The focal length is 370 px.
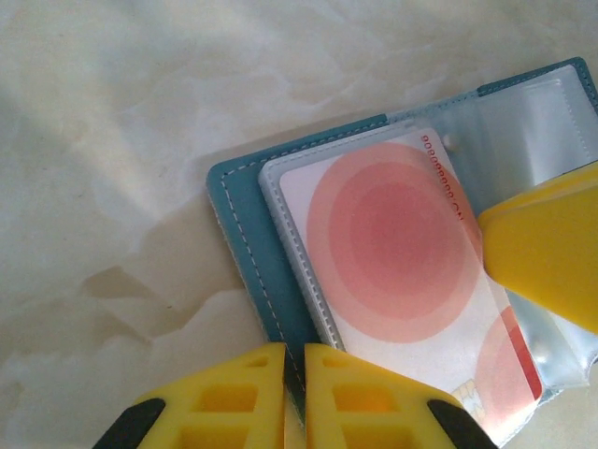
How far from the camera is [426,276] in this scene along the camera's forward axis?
0.328 feet

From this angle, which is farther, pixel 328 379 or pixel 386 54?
pixel 386 54

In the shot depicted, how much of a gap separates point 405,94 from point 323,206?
2.24 inches

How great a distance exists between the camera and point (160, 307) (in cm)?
8.9

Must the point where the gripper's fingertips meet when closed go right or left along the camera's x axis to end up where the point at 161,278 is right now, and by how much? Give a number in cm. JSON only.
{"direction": "left", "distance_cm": 3.3}

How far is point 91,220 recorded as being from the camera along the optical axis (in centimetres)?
8.7

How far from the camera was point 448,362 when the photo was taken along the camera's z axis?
99 mm

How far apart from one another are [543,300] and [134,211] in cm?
9.5

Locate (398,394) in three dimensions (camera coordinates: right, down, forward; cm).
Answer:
(1.9, 3.0, 6.6)

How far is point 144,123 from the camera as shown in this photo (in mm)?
95

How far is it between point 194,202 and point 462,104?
0.093 m

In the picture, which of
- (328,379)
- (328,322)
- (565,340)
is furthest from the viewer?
(565,340)

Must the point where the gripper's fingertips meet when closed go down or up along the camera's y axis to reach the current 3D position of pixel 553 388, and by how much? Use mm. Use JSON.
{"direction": "down", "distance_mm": 18}

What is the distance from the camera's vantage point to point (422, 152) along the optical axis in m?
0.107

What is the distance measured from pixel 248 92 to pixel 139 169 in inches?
1.49

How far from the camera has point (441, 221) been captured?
104mm

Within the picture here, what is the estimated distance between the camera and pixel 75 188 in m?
0.087

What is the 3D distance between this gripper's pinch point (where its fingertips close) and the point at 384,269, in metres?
0.033

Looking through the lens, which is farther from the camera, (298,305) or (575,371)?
(575,371)

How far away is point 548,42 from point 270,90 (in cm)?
12.8

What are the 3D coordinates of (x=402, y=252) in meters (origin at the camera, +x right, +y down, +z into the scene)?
(0.029, 0.007, 0.099)

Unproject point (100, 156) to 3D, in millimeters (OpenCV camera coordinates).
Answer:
(-48, -18, 90)

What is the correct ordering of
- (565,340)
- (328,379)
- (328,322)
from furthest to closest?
(565,340) → (328,322) → (328,379)

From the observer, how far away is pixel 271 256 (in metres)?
0.094

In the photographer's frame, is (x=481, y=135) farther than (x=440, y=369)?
Yes

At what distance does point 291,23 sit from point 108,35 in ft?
0.175

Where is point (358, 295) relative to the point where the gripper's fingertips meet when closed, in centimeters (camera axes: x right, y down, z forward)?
(1.6, -1.7, 0.1)
